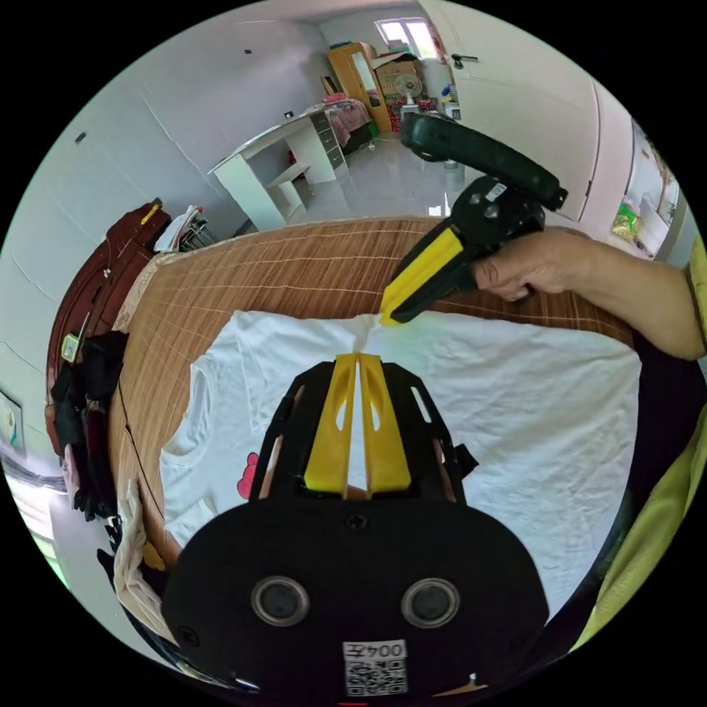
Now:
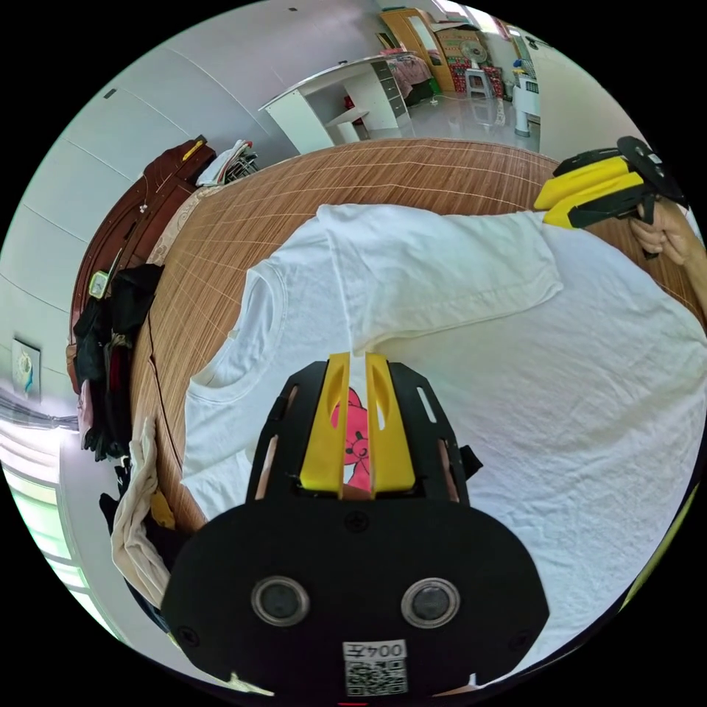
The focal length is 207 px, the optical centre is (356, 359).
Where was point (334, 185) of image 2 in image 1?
[248, 284]
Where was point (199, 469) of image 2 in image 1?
[176, 516]
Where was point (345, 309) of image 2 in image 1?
[248, 399]
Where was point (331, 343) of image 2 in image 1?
[242, 425]
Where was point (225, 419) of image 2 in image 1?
[189, 478]
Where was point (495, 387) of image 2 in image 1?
hidden
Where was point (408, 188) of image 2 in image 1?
[293, 288]
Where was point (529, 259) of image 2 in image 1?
[363, 348]
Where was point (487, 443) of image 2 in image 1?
hidden
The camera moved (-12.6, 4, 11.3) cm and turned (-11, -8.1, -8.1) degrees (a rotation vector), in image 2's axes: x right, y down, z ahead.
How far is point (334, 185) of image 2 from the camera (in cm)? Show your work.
In image 1: (248, 284)
Lens distortion: too large to triangulate
Depth by eye: about 32.1 cm
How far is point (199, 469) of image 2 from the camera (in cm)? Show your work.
In image 1: (176, 516)
Lens distortion: too large to triangulate
Depth by eye: about 26.9 cm
